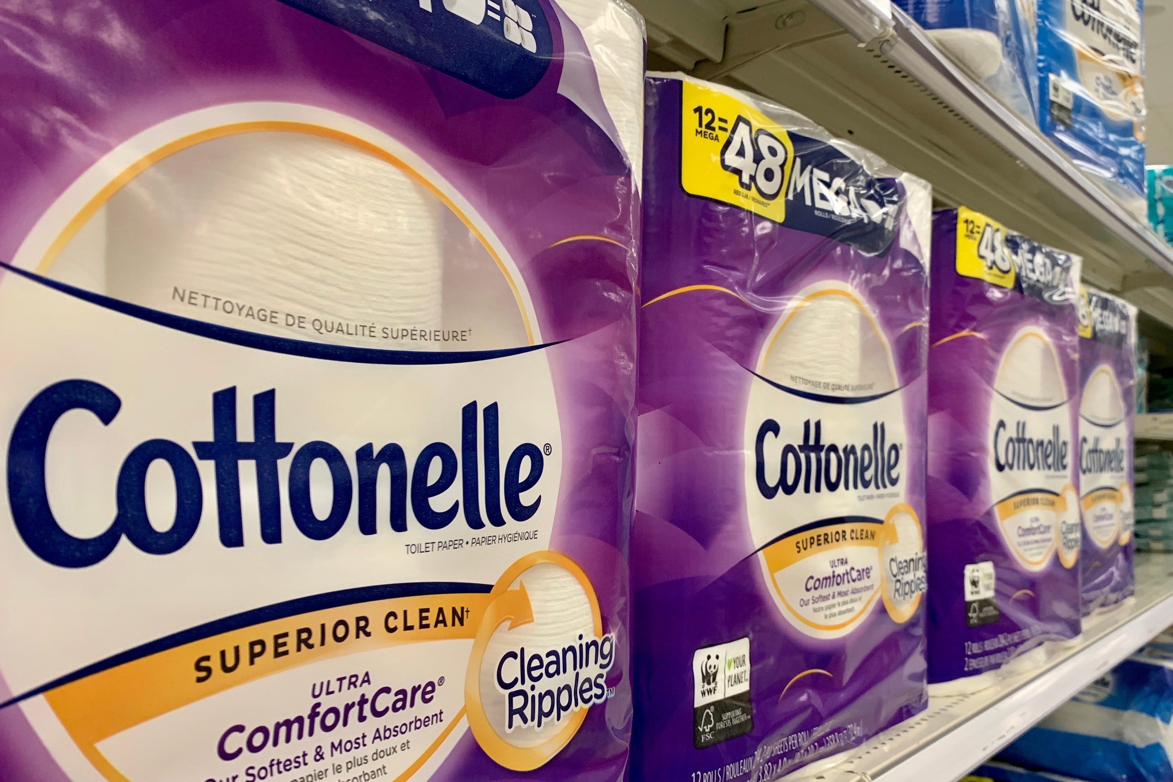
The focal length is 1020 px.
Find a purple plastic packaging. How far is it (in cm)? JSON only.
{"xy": [998, 450], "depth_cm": 73.4}
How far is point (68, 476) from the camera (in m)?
0.305
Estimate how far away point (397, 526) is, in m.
0.367
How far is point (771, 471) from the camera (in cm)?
52.2
